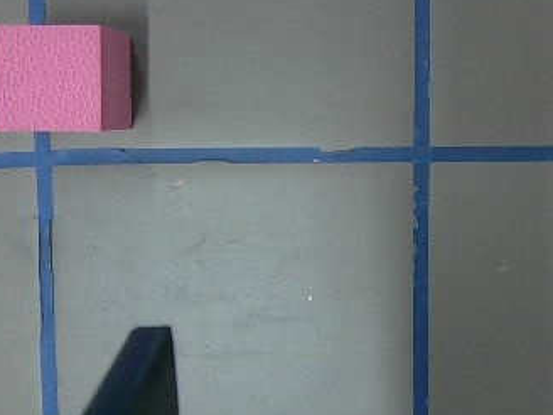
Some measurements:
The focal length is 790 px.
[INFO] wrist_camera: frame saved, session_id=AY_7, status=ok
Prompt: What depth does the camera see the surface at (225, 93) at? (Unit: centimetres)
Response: roughly 49.9cm

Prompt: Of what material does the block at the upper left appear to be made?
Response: It appears to be made of foam with a textured face.

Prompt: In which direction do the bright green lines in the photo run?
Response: The lines are blue rather than green, and they run both horizontally and vertically.

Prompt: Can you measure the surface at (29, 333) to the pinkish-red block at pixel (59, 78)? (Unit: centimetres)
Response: roughly 18.0cm

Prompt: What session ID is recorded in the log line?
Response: The session ID is AY_7.

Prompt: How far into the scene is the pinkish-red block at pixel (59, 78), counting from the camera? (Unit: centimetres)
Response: roughly 44.9cm

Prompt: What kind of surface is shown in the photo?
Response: It is a flat, grey surface with some small marks and specks on it.

